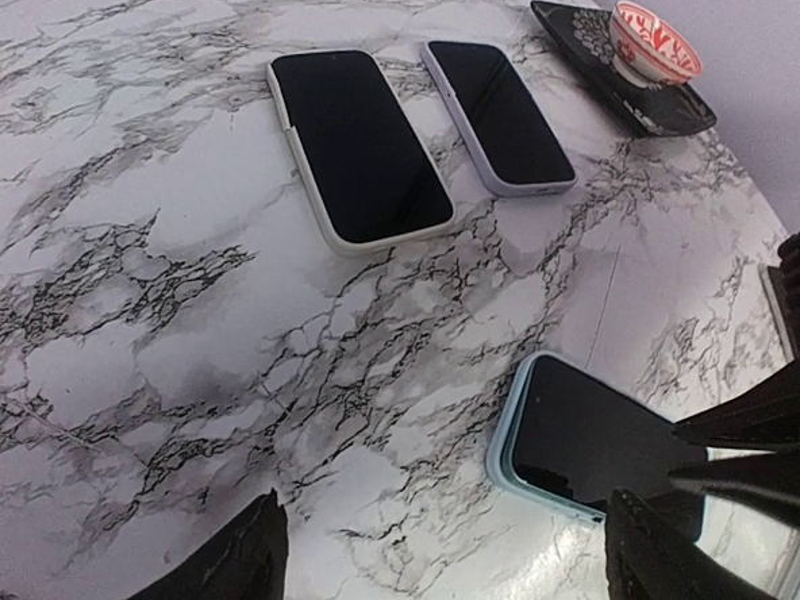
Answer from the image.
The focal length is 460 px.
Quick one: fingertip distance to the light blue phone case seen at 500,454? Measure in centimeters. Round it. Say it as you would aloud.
Twelve centimetres.

